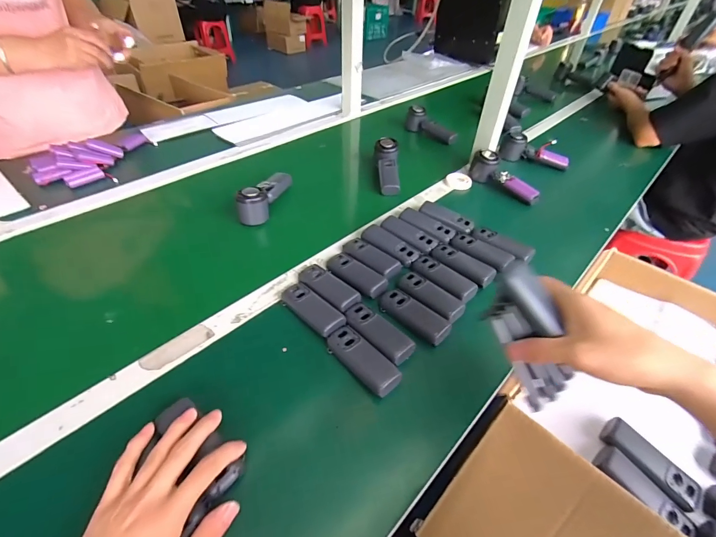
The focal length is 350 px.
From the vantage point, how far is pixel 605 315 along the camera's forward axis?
0.300 m

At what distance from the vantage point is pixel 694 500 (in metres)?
0.394

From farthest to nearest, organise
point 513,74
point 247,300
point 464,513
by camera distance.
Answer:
point 513,74
point 247,300
point 464,513

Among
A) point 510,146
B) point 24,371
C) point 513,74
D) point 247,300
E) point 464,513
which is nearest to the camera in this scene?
point 464,513

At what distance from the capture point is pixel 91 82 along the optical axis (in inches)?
33.10

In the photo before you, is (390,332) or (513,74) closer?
(390,332)

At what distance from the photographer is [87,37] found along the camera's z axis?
27.21 inches

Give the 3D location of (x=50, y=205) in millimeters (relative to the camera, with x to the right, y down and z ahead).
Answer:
(-593, -121, 671)

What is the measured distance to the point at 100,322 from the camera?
111.7 cm

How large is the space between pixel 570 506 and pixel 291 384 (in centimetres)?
35.4

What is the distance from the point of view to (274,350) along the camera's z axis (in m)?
0.493

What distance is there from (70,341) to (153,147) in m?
0.656

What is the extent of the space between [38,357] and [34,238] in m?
0.355

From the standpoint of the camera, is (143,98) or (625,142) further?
(143,98)

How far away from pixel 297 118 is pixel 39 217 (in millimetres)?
638

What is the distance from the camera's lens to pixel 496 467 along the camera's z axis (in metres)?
0.412

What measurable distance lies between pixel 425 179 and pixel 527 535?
2.791 ft

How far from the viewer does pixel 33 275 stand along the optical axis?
0.901 meters

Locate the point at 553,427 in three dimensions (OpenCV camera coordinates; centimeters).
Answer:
(26.8, 21.9, 47.7)

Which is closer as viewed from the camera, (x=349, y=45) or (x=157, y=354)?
(x=157, y=354)

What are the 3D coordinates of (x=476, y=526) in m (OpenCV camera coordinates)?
(0.139, 0.301, 0.406)

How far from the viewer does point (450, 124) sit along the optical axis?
1.226m

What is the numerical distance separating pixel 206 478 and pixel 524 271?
356 mm
